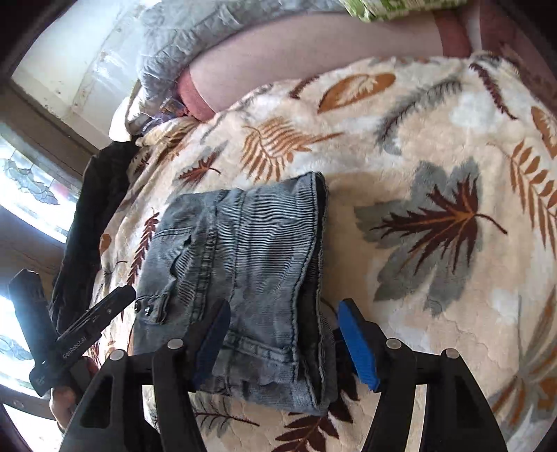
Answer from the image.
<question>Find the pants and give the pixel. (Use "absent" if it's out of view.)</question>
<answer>column 244, row 271</answer>
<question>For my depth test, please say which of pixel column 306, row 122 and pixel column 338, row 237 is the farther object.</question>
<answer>Pixel column 306, row 122 is further away.</answer>
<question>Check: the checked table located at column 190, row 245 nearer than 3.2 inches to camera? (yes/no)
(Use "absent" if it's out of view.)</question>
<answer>absent</answer>
